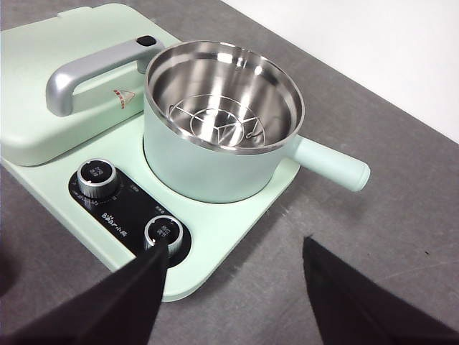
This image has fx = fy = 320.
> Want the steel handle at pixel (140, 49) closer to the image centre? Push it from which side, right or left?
left
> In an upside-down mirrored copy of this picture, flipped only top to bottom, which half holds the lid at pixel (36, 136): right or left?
left
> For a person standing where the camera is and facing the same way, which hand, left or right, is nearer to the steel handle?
left
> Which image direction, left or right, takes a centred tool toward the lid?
left
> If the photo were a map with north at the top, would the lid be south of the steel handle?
yes
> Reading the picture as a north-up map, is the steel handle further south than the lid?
no
